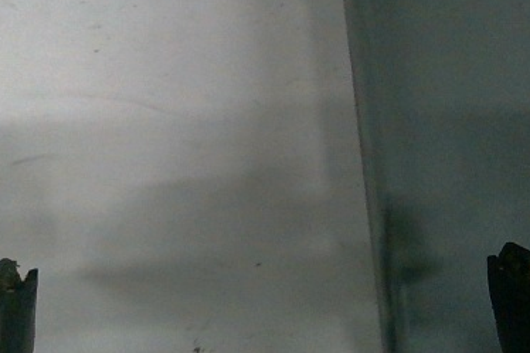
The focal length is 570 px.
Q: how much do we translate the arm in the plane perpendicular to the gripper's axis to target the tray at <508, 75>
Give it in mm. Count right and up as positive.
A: (+54, +22)
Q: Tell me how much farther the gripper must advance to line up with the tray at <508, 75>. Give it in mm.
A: 36
